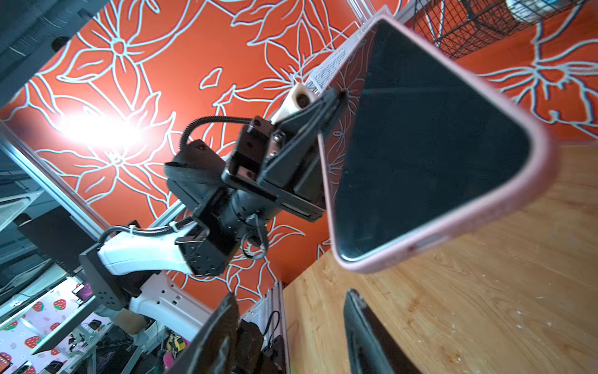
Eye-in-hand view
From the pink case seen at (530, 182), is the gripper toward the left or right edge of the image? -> left
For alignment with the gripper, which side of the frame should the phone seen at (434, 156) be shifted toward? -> left
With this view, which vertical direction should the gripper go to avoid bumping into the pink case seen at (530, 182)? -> down
